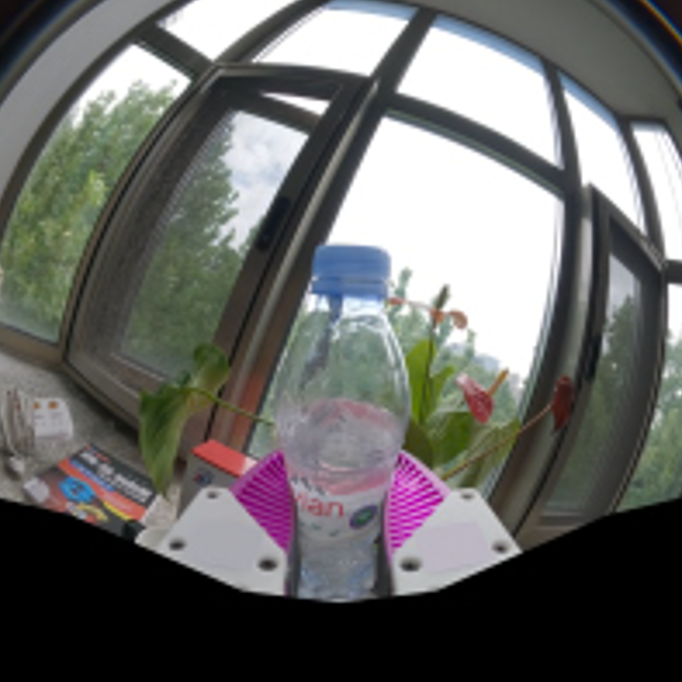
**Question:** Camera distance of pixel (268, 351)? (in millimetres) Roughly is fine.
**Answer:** 662 mm or so.

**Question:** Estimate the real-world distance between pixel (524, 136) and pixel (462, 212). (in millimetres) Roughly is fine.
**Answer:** Straight line: 466 mm.

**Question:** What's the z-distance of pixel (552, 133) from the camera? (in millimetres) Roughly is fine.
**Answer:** 696 mm, roughly.

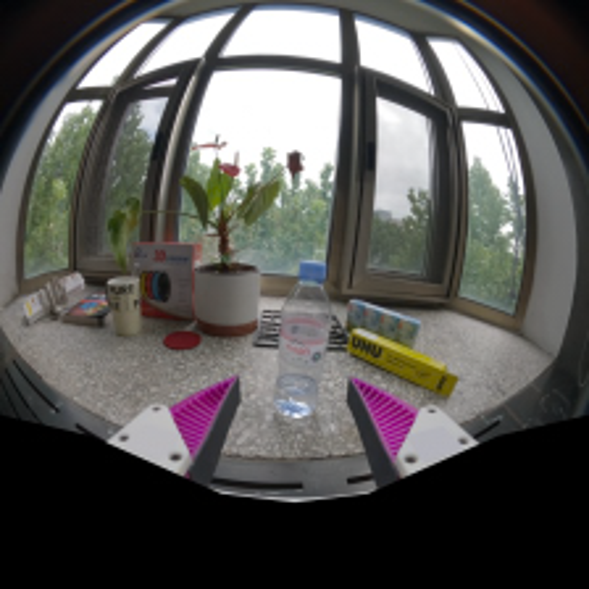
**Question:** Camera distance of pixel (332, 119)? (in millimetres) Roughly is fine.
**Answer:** 774 mm or so.

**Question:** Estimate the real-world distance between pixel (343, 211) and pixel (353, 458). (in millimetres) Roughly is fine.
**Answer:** Straight line: 844 mm.

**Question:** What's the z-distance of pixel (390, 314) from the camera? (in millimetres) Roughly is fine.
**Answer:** 532 mm, roughly.

